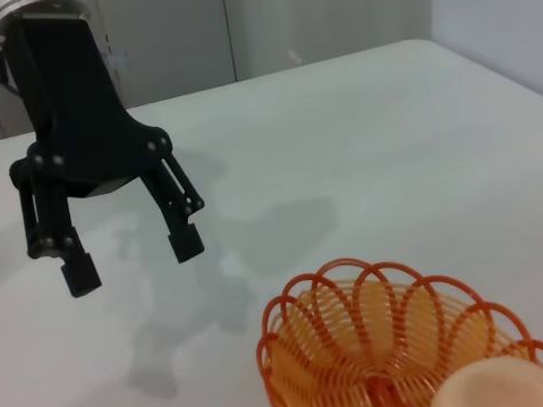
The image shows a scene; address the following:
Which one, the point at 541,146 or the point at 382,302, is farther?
the point at 541,146

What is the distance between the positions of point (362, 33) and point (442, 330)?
91.4cm

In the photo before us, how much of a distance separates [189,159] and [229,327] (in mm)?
236

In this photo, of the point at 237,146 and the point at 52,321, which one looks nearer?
the point at 52,321

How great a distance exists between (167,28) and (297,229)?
1.55 meters

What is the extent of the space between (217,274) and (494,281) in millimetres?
191

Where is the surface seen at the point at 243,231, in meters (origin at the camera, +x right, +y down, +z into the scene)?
(-0.022, 0.022, 0.537)

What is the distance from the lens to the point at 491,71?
2.475 ft

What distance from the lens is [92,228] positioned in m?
0.56

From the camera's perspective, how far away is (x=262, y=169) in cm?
61.6

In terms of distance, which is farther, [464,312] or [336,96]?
[336,96]

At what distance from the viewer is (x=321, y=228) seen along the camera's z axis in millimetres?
531

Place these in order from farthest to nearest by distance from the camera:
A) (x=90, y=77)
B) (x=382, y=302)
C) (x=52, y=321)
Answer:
(x=52, y=321), (x=382, y=302), (x=90, y=77)

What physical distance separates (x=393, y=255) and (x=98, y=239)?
23.1 cm

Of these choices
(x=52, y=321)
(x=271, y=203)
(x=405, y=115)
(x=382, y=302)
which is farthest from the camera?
(x=405, y=115)

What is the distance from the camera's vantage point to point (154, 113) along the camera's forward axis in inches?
28.90

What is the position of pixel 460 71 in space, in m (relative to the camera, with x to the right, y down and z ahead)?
(0.209, -0.145, 0.762)

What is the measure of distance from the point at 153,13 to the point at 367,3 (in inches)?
37.04

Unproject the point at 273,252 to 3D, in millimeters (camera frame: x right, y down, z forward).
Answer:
(2, 36, 511)

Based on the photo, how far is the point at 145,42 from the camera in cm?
196.1

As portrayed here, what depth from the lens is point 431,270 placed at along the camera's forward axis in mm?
481

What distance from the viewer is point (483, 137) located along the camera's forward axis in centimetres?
63.2

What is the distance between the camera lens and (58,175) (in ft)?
1.03
